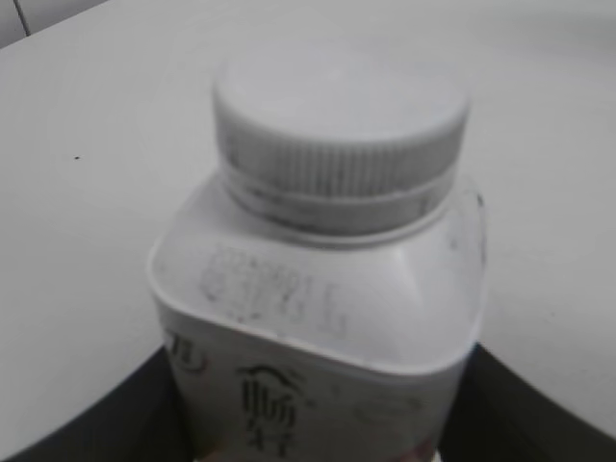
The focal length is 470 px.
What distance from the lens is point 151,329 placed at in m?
0.18

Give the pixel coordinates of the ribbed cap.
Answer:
(342, 120)

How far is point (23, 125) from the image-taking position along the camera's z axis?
292mm

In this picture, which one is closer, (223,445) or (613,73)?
(223,445)

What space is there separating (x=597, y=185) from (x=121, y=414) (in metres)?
0.26

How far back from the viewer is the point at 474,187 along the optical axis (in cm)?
25.1

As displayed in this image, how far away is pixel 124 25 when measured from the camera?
16.57 inches

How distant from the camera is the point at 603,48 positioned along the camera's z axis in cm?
38.8

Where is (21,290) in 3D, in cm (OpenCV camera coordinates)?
(-11.8, 3.1, 19.8)

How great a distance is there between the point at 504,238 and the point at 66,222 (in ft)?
0.68

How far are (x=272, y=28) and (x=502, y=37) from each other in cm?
19.7

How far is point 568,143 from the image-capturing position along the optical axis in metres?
0.28

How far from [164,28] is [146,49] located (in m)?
0.05

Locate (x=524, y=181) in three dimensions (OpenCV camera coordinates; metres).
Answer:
(0.115, -0.018, 0.254)

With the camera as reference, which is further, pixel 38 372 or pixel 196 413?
pixel 38 372

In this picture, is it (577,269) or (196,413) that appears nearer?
(196,413)

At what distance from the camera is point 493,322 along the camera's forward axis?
18.7 centimetres

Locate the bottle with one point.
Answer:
(318, 328)

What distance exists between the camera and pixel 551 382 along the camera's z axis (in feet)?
0.55
